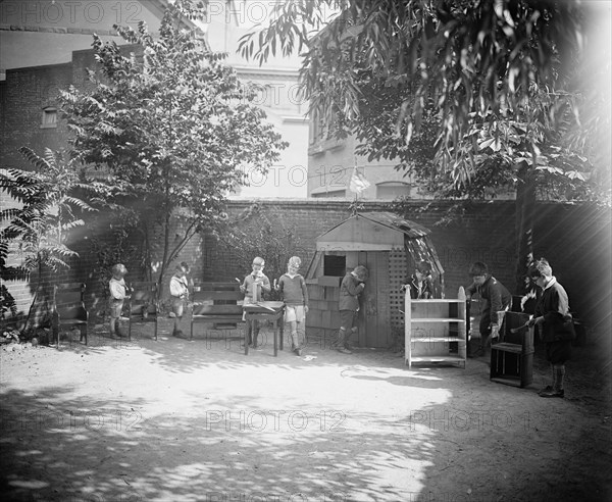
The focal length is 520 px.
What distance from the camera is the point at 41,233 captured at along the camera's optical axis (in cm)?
977

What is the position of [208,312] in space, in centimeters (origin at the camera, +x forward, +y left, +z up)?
(1095, 204, -129)

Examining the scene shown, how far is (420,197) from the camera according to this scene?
57.7 feet

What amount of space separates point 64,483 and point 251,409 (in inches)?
103

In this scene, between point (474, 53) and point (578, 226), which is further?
point (578, 226)

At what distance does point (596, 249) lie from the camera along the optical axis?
1330 centimetres

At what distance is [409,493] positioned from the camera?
453 centimetres

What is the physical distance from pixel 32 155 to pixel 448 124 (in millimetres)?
8673

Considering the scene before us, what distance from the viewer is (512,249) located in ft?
48.2

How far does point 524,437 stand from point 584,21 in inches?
172

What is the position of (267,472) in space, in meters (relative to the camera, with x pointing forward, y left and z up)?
(4.87, 0.36, -2.06)

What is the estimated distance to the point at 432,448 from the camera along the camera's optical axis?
18.2 feet

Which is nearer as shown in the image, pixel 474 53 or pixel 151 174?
pixel 474 53

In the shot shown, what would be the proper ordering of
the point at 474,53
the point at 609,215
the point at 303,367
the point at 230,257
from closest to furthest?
the point at 474,53 → the point at 303,367 → the point at 609,215 → the point at 230,257

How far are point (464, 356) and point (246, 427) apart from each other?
462cm

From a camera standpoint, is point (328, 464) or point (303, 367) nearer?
point (328, 464)

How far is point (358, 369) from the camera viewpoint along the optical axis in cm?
898

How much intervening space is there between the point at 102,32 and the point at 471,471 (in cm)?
2133

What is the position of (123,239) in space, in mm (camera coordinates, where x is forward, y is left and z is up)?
(13102, 4554, 293)

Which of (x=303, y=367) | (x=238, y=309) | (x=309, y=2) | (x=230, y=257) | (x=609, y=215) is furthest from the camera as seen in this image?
(x=230, y=257)

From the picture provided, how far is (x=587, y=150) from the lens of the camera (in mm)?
7836

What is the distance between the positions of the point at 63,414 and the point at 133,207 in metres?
7.17

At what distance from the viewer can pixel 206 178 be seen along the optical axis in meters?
12.5
